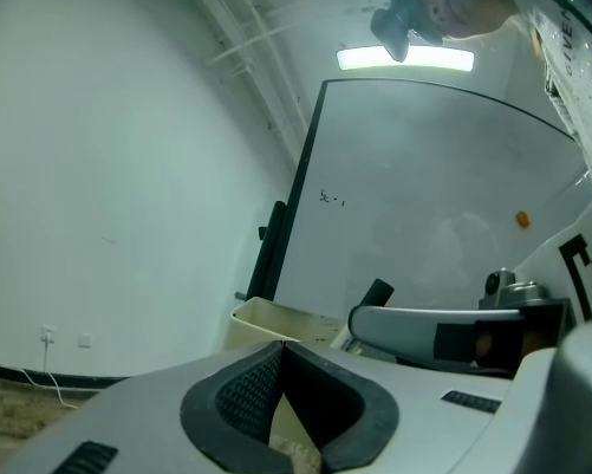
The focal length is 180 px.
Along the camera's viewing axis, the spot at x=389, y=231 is 25.6 centimeters out.
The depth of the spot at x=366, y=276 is 23.5 centimeters.
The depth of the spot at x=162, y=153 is 113.8 centimeters.
